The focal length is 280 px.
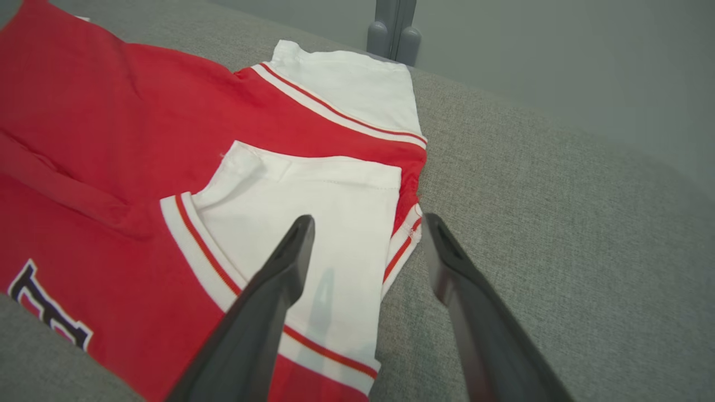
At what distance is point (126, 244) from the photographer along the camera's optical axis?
15.9cm

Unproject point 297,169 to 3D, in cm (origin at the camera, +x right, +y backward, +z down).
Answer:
(-4.1, -18.9, -2.0)

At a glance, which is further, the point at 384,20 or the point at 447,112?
the point at 384,20

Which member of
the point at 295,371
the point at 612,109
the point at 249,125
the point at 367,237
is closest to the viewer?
the point at 295,371

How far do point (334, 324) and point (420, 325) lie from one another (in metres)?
0.049

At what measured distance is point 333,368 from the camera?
13.6 centimetres

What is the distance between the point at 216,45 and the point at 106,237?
191 millimetres

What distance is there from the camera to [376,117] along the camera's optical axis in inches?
8.76

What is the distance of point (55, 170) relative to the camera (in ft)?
0.574

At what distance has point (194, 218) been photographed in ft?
0.531

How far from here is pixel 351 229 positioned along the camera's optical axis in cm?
17.0

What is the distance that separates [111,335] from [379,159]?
18.5cm

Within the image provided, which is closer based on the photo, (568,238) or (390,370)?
(390,370)

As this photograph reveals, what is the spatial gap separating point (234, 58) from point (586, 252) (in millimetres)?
321

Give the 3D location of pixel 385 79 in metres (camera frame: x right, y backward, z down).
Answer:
(0.026, -0.253, -0.110)

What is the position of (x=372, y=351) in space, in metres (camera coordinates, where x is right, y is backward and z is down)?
(0.008, -0.141, 0.078)

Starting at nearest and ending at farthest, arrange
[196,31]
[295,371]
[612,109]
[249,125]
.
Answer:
1. [295,371]
2. [249,125]
3. [196,31]
4. [612,109]

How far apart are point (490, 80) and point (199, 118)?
505mm

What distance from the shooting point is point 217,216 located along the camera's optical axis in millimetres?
170

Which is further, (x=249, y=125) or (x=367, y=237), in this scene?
(x=249, y=125)

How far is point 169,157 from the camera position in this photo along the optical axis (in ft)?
0.615

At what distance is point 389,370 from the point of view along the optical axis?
144 mm

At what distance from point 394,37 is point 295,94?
0.382 metres
